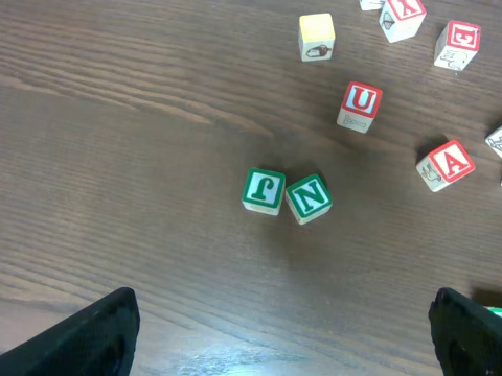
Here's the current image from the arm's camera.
From the gripper's fingertips, is the green cube at x=307, y=197 farther than 8 cm away in a straight line?
A: Yes
B: No
A
right or left: gripper position relative to the yellow block at x=317, y=29 in the photo?
A: right
B: left
B
vertically in the picture, does the green cube at x=307, y=197 go down or up to reach the yellow block at x=317, y=29?
A: down
B: up
B
